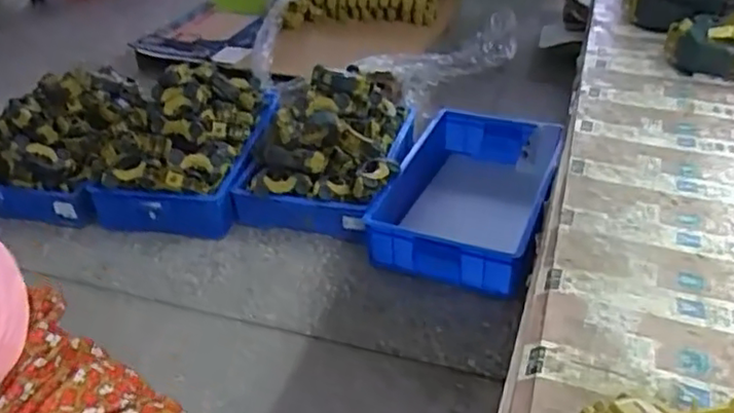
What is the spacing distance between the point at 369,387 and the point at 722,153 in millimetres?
822

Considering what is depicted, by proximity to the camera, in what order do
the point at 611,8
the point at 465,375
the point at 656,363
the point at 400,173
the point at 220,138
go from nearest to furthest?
the point at 656,363
the point at 611,8
the point at 465,375
the point at 400,173
the point at 220,138

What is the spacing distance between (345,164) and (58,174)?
83.7 cm

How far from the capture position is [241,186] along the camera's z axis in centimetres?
182.1

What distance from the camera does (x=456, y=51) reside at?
2.804 m

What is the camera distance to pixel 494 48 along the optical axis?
9.280 feet

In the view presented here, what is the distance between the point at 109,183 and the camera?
1.760m

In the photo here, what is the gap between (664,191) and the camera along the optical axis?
0.682 meters

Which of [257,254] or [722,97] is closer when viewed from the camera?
[722,97]

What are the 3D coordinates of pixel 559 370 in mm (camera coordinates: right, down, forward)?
(139, 119, 478)

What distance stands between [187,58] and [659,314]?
250.8cm

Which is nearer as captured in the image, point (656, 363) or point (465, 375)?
point (656, 363)

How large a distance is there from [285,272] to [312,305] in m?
0.168

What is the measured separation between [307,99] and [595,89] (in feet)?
3.624

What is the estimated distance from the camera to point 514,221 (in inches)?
69.29

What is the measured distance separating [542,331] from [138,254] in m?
1.451

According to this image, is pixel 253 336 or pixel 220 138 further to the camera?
pixel 220 138

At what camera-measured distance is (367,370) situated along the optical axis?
137.4 centimetres

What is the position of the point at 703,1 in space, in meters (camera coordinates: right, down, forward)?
(0.504, -0.307, 1.021)

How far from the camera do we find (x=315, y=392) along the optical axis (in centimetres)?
133.4

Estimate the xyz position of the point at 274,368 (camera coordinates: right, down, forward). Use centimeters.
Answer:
(-19.9, 35.0, 139.6)

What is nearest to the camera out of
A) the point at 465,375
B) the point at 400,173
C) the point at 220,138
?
the point at 465,375

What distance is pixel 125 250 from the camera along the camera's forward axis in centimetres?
177.1
